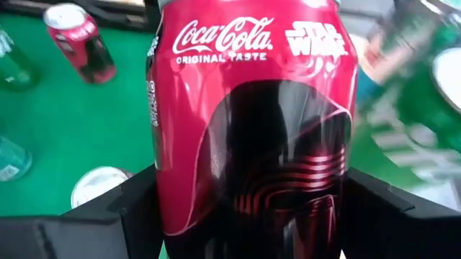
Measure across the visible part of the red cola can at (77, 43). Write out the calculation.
Physical span ≈ 6.0 cm
Opposite edges: (63, 51), (99, 33)
Apparent span = √((99 − 63)² + (51 − 33)²) = 40 px
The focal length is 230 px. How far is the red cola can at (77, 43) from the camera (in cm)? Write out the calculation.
Depth = focal length × physical span / apparent span = 230 × 6.0 / 40 = 34.5 cm
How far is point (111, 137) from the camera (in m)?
0.39
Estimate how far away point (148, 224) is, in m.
0.08
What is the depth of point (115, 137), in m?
0.39
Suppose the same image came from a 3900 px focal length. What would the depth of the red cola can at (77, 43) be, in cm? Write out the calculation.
Depth = focal length × physical span / apparent span = 3900 × 6.0 / 40 = 585.0 cm
